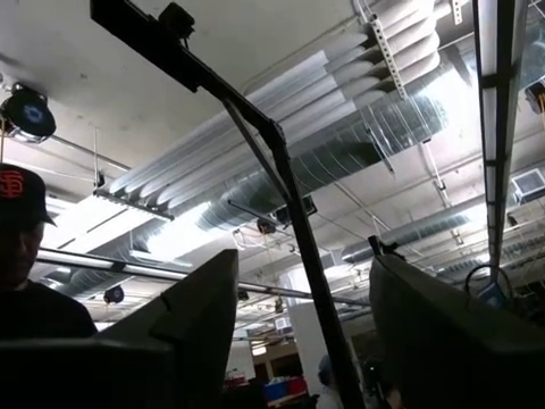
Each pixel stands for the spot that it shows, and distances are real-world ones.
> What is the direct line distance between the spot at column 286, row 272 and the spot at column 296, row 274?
0.6 feet
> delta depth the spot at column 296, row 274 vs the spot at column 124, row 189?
10.5 feet
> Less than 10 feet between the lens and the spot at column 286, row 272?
No
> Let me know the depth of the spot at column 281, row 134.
3.5 feet
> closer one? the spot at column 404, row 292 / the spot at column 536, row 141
The spot at column 404, row 292
